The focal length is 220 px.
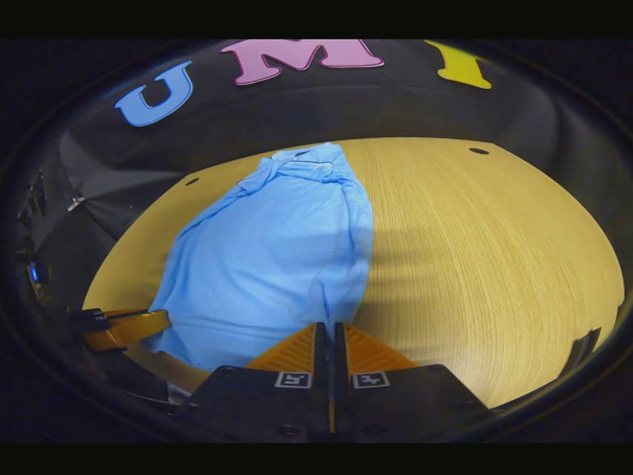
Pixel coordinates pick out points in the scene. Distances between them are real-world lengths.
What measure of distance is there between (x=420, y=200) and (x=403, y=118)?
1.447 ft

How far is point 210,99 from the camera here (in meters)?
0.45

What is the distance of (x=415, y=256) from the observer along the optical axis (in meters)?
0.20

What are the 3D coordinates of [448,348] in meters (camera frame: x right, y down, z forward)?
(0.102, 0.099, 0.119)

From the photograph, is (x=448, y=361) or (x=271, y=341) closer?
(x=448, y=361)

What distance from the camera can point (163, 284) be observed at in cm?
22.4

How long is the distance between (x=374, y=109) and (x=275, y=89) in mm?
304

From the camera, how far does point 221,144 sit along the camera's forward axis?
2.062 feet

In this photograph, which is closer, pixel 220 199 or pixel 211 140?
pixel 220 199

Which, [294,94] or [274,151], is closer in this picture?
[294,94]

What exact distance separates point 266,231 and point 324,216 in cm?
8.2

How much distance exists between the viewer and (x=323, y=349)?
103mm

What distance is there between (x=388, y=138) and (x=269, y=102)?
1.300 feet

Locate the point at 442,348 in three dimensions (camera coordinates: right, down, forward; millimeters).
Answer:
(98, 99, 121)

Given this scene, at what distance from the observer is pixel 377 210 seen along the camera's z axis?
0.911 ft

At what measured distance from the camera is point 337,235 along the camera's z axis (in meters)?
0.24

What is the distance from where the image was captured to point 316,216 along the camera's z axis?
0.28m

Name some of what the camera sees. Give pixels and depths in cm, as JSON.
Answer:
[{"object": "shirt", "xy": [274, 264], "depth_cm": 22.4}, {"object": "table", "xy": [498, 264], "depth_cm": 16.2}]
